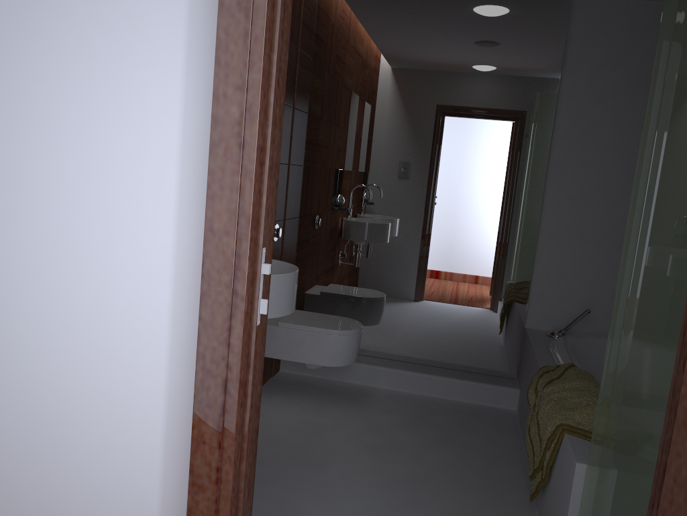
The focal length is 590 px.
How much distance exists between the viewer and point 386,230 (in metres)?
3.63

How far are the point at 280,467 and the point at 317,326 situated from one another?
2.74 ft

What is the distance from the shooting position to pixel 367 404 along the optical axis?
3317 mm

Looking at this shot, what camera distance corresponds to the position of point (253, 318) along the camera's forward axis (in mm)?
1029

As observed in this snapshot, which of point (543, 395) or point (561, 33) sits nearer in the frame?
point (543, 395)

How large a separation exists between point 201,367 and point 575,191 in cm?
290

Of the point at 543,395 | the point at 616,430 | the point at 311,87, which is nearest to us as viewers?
the point at 616,430

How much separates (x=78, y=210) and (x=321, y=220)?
264 centimetres

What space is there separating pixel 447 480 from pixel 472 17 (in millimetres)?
2477

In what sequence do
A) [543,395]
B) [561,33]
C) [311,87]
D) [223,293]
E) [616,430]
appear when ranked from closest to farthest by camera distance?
[223,293]
[616,430]
[543,395]
[561,33]
[311,87]

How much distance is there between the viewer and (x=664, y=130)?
1.58 metres

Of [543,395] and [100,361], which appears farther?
[543,395]

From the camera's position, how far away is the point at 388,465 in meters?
2.64

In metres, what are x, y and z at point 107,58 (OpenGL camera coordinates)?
(-0.41, 0.35, -1.05)

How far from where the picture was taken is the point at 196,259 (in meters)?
1.06

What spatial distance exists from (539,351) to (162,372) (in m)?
2.39

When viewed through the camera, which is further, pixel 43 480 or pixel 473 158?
pixel 473 158

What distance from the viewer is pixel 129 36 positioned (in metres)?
1.03

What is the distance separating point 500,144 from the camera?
11.3ft

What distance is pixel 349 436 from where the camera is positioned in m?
2.89

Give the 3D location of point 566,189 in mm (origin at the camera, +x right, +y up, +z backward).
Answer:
(1277, 390, -3406)

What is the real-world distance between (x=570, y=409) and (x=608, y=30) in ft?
7.16

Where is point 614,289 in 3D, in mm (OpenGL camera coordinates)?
(1556, -183, -3420)
